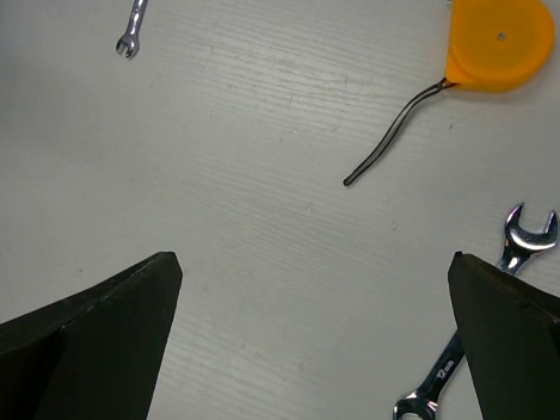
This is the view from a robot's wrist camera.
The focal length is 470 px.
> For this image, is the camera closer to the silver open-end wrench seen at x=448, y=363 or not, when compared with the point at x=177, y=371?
yes
